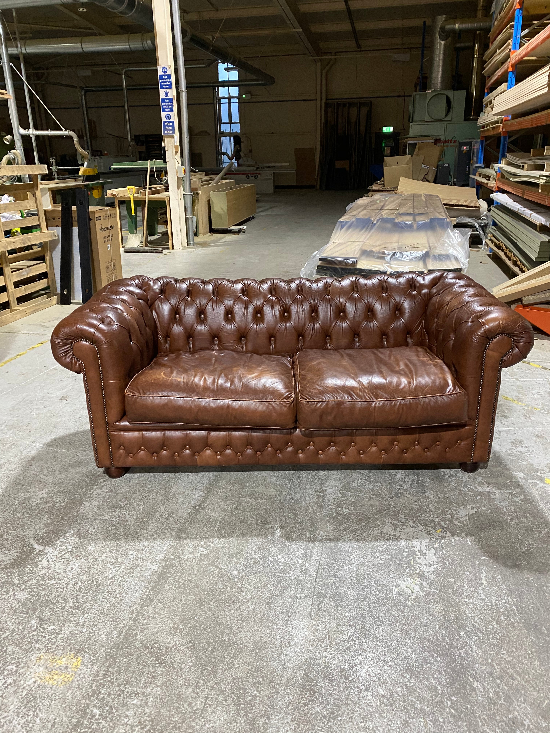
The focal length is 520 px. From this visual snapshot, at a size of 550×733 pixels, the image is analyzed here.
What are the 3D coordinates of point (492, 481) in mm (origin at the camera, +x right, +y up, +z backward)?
(953, -502, -2268)

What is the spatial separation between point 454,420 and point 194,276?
11.4 ft

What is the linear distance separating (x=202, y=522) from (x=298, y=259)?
5.12 meters

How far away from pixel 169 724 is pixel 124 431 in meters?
1.15

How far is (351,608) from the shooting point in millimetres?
1629

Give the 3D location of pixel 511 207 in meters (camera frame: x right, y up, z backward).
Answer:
(2.60, 1.75, -5.70)

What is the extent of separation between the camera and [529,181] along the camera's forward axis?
5312 millimetres

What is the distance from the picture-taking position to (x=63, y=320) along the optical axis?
6.95 ft

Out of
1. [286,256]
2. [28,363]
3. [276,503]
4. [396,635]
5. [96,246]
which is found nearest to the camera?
[396,635]

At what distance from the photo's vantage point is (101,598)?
5.47ft

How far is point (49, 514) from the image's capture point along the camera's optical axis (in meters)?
2.08

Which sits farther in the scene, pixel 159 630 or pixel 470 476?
pixel 470 476

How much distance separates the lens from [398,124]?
53.4 ft

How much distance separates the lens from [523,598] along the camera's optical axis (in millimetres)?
1656

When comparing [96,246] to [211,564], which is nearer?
[211,564]

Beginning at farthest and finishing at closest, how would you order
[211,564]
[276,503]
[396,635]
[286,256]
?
[286,256]
[276,503]
[211,564]
[396,635]

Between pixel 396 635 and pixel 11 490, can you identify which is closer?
pixel 396 635

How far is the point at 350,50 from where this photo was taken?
51.5 feet

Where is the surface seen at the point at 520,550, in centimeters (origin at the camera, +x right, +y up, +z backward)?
(88, -66, -186)

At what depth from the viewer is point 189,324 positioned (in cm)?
265

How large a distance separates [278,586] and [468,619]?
60 centimetres

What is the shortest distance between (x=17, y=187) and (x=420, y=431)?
13.8 feet

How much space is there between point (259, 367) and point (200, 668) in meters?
1.17
